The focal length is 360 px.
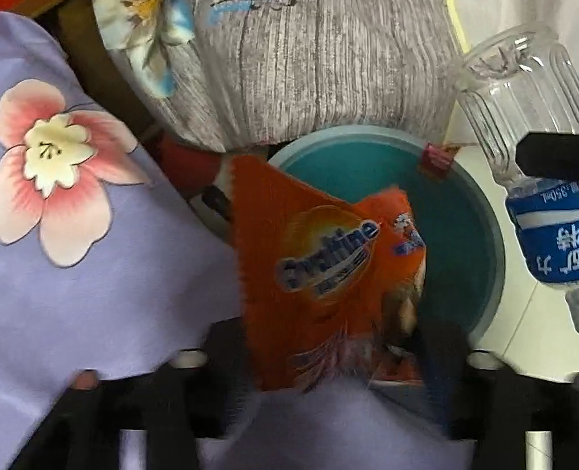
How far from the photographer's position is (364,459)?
0.156 meters

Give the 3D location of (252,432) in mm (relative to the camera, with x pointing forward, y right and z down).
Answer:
(159, -21, 100)

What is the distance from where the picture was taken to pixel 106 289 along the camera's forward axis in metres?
0.182

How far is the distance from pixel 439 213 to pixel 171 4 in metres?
0.436

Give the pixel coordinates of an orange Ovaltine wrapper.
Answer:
(327, 259)

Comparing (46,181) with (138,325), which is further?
(46,181)

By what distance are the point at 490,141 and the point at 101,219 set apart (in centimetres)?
21.5

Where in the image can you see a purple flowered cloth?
(27, 293)

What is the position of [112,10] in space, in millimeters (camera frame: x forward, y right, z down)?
(333, -231, -268)

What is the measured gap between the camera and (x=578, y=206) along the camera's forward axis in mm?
108

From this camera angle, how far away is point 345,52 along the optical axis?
0.308 m

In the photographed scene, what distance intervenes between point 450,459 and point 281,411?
0.349ft

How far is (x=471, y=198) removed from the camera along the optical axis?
0.304 meters

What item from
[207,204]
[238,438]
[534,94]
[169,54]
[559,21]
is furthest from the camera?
[207,204]

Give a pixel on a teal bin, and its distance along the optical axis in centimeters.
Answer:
[494, 236], 28.3 centimeters

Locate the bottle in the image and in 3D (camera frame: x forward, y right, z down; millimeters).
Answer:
(568,236), at (114, 115, 3)

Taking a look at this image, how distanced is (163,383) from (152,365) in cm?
11.0

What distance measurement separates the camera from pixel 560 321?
2.202ft

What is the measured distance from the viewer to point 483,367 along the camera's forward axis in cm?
7.0

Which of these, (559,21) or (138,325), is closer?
(138,325)

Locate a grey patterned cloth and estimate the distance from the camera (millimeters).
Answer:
[315,6], 308 millimeters

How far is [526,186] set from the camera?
12.6cm
